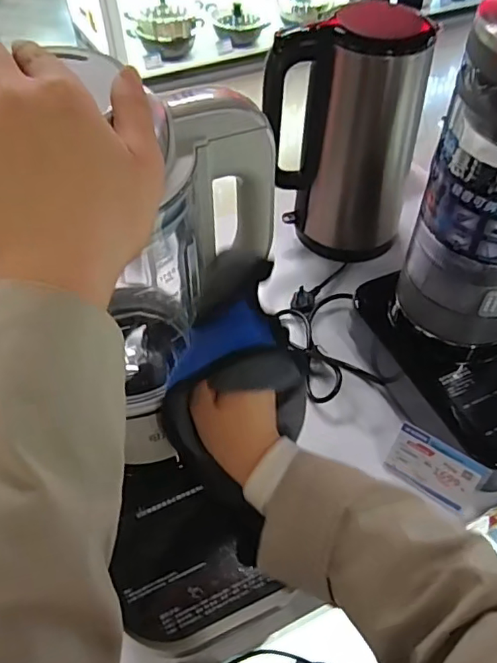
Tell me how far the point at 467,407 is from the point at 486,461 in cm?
5.9

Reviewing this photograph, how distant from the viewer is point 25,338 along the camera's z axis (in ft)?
0.76

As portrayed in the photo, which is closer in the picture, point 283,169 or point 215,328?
point 215,328

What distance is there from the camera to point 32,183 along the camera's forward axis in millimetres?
258

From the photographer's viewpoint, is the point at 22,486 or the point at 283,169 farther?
the point at 283,169

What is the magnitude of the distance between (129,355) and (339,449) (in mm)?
268

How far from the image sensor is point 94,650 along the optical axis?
24.1cm

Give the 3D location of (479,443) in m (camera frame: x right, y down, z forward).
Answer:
(0.242, 0.120, 0.525)

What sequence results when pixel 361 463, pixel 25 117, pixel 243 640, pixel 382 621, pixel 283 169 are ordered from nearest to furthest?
pixel 25 117, pixel 382 621, pixel 243 640, pixel 361 463, pixel 283 169

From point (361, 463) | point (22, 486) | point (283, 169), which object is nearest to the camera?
point (22, 486)

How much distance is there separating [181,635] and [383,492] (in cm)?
21.4

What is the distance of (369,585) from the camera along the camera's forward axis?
0.36 m

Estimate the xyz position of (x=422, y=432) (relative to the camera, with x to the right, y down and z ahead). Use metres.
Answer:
(0.184, 0.110, 0.538)

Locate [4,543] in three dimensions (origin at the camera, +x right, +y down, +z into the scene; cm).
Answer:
(-9.4, 8.4, 20.1)

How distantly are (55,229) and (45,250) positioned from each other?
0.036 ft

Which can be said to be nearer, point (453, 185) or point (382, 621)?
point (382, 621)

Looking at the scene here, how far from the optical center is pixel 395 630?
13.61 inches

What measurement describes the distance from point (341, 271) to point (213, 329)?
1.468 feet

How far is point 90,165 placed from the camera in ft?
0.86

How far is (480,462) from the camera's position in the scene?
1.695 feet

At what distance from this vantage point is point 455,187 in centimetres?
47.8

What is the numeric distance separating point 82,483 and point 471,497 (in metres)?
0.44

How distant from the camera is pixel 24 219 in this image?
0.849ft
